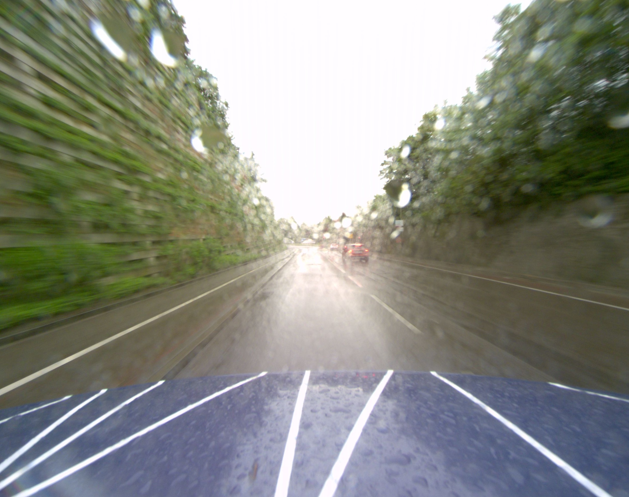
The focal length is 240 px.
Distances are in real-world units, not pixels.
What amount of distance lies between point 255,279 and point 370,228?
133 feet

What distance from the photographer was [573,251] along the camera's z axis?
7981 millimetres

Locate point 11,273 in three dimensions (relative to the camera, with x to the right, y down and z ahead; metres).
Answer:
(-5.06, 0.41, 3.95)

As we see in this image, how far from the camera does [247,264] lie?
17.7 m

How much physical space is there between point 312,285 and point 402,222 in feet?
61.1

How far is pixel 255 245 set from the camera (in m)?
27.1

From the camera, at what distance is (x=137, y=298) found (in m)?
6.73

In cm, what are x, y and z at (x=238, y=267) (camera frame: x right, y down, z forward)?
(-488, 120, 1548)

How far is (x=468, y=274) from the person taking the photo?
39.0 ft

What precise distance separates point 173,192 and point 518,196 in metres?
15.2

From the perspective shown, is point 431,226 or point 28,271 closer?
point 28,271

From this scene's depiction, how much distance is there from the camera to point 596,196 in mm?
8116

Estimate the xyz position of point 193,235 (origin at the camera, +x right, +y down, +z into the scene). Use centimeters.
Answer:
(-624, -67, 1242)

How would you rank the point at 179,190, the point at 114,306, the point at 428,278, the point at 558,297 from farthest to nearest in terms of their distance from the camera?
the point at 179,190 → the point at 428,278 → the point at 558,297 → the point at 114,306

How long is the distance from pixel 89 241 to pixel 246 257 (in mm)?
13166

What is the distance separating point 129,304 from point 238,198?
19348 mm

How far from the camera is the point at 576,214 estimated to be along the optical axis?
26.7 ft

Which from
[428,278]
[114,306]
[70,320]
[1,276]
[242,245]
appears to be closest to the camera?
[1,276]

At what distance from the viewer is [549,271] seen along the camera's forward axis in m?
8.65

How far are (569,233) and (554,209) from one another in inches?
46.7

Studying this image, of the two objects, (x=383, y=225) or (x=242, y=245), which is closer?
(x=242, y=245)

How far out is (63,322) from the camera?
4.52m
